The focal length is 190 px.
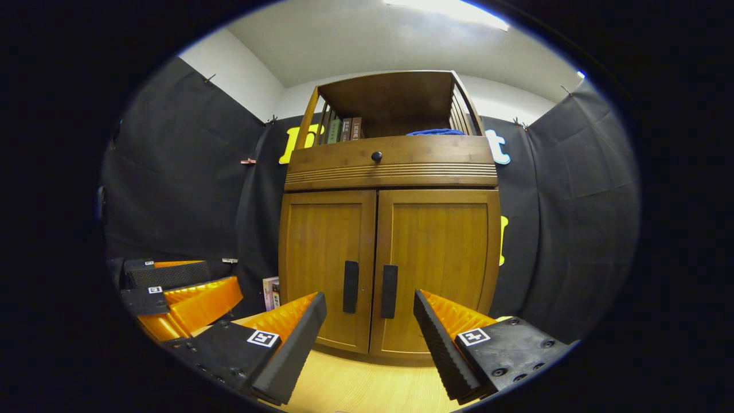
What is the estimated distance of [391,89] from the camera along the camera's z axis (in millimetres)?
635

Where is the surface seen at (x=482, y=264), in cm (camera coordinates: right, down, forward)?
(24.7, 13.1, 32.7)

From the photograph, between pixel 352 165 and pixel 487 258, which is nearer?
pixel 487 258

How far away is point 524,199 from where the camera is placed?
31.14 inches

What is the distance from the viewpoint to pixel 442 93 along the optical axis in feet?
1.980

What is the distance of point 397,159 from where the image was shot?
1.383 ft

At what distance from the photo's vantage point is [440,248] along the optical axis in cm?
36.1

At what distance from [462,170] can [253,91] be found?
199.4 centimetres

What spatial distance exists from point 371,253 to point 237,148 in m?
1.076

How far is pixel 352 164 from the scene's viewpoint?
451 mm

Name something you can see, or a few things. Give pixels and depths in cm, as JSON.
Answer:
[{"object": "wooden shoe cabinet", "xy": [390, 172], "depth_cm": 42.0}]

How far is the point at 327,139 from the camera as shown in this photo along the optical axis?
2.601 feet

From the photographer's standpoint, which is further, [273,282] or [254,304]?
[254,304]

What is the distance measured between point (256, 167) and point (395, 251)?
1.065m

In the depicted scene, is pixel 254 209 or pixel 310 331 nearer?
pixel 310 331

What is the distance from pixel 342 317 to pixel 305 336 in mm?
379

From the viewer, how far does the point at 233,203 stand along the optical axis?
84.2 centimetres

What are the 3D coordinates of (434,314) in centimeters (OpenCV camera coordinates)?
(4.4, 7.8, 9.8)
